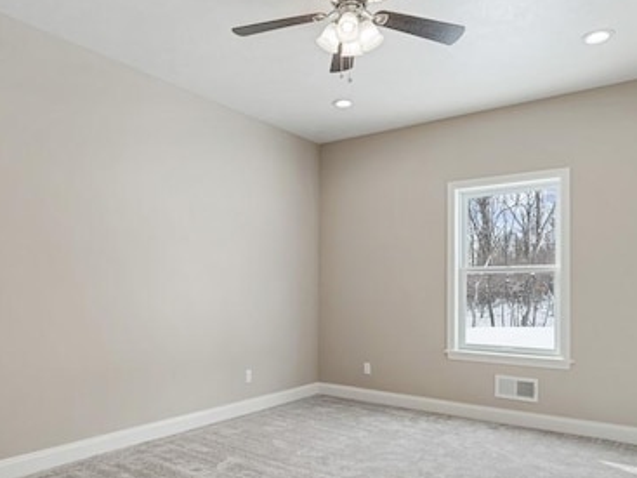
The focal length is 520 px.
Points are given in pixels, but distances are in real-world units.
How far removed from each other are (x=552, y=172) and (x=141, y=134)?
11.2 feet

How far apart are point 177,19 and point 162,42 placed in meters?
0.35

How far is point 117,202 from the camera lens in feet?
12.8

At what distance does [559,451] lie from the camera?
3800 millimetres

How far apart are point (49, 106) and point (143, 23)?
0.84 metres

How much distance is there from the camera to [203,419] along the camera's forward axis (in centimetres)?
439

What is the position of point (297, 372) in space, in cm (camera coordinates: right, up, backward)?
(-23, -146, -557)

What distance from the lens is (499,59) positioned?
12.9ft

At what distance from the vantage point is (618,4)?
3221mm

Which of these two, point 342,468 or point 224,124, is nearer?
point 342,468

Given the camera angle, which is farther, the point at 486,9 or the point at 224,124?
the point at 224,124

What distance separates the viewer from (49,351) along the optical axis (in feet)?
11.0

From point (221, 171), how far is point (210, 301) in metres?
1.19

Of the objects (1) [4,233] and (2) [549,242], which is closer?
(1) [4,233]

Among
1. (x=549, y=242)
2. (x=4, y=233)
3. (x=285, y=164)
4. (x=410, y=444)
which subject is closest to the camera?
(x=4, y=233)

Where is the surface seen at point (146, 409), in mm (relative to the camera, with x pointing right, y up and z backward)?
(-1351, -1342, -3959)

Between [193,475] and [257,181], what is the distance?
2.91 m

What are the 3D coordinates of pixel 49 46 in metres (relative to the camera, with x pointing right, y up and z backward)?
(-1.78, 1.26, -3.55)

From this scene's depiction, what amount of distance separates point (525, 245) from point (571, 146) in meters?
0.91

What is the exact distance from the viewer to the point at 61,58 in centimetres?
362

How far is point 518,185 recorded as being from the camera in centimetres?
485

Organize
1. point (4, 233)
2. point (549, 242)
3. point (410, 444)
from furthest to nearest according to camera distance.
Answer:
point (549, 242) > point (410, 444) > point (4, 233)

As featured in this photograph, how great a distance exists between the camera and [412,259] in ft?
17.5
